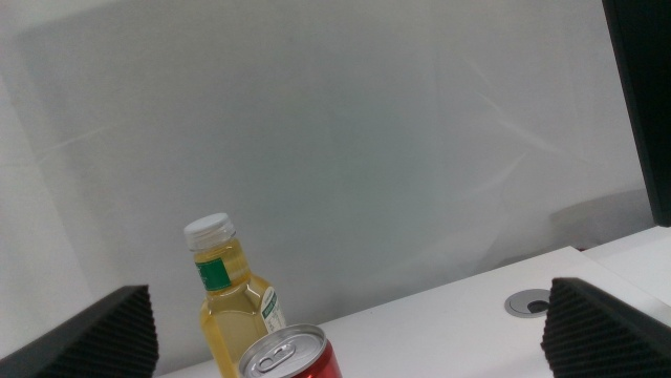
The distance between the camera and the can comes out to 27.0 cm.
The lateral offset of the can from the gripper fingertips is 3.2 cm to the left.
